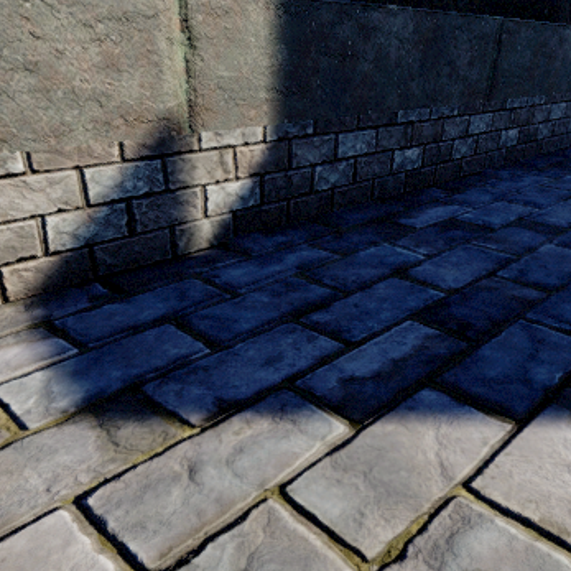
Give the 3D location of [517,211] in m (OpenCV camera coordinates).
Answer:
(1.42, -0.44, 3.31)

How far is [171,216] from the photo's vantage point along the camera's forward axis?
2.42m

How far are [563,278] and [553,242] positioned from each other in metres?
0.54

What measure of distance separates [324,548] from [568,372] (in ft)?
3.50

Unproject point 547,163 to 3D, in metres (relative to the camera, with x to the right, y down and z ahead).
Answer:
(2.33, -1.06, 4.87)

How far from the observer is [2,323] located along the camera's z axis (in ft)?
6.00

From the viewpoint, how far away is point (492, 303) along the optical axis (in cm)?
209

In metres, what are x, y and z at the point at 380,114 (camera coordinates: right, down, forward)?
(0.56, -0.99, 3.28)

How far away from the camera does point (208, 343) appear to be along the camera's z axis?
1787 mm

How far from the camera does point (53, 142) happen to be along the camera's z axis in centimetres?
197

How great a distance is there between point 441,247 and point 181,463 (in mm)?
1925

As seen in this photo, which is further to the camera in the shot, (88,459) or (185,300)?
(185,300)

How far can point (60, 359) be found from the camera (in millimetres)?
1611

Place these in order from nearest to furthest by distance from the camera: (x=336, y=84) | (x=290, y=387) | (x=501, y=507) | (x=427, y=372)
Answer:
(x=501, y=507)
(x=290, y=387)
(x=427, y=372)
(x=336, y=84)

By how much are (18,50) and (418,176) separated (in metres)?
2.65

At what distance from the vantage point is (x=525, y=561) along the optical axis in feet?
3.08

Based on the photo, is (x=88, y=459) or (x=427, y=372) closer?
(x=88, y=459)

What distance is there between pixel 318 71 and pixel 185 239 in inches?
43.4

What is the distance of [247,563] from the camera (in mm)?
938

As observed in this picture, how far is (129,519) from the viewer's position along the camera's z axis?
103 centimetres

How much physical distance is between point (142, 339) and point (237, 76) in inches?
52.3

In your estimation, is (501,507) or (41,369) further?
(41,369)

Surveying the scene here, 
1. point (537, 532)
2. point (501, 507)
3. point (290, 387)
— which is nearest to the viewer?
point (537, 532)
